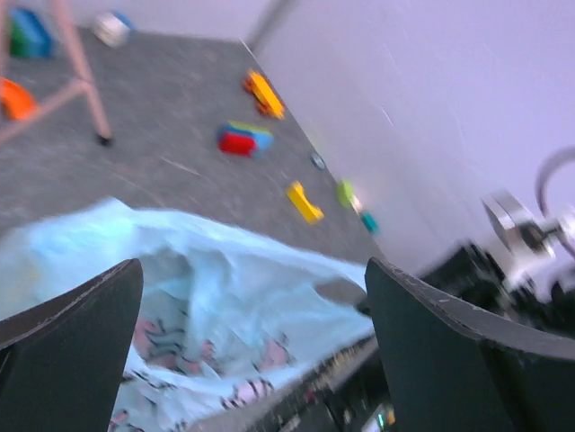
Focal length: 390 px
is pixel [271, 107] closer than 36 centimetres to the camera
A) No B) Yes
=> A) No
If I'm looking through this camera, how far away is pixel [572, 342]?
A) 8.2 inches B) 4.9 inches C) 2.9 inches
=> C) 2.9 inches
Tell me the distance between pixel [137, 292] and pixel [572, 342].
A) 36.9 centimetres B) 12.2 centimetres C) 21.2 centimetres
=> B) 12.2 centimetres
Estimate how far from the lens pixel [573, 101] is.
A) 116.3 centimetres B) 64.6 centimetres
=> B) 64.6 centimetres
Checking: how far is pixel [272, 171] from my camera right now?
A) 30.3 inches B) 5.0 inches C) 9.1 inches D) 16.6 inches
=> A) 30.3 inches
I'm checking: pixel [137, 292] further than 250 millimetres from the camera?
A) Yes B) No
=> B) No
